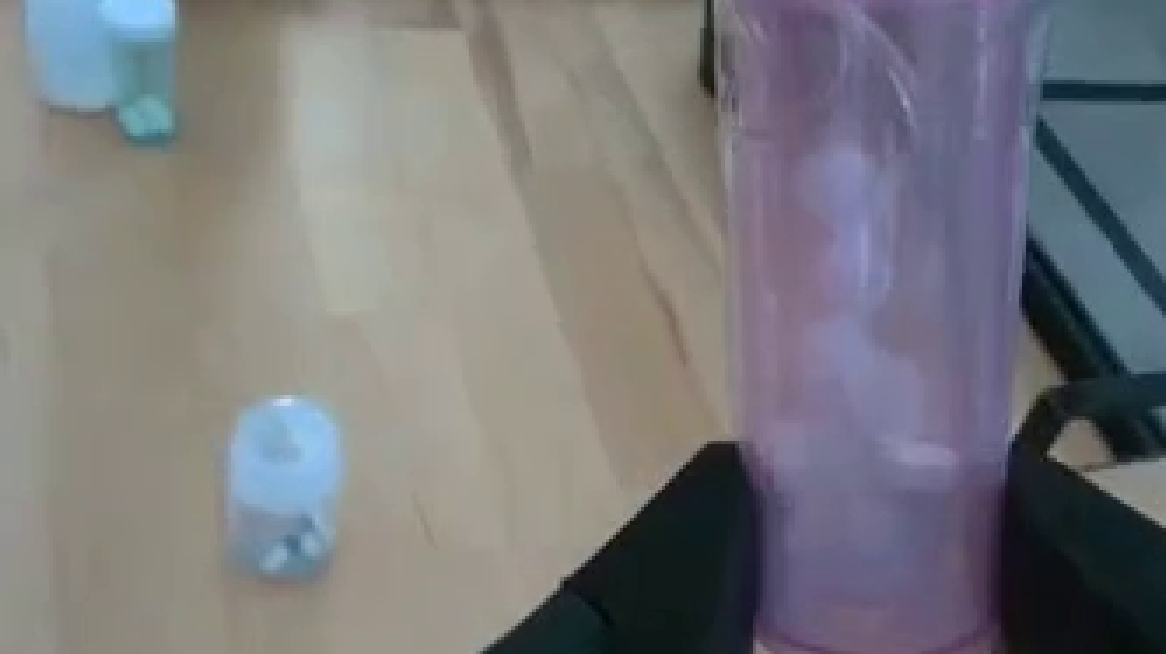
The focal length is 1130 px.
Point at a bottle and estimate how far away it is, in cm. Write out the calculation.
Pixel: (880, 302)
Edges: (730, 271), (1020, 271)
Span in pixels = 1020 - 730 = 290 px
True span ≈ 2.5 cm
Distance = focal length · true span / span in pixels = 1130 · 2.5 / 290 = 9.7 cm
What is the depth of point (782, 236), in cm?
9.2
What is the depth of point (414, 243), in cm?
48.5
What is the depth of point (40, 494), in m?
0.363
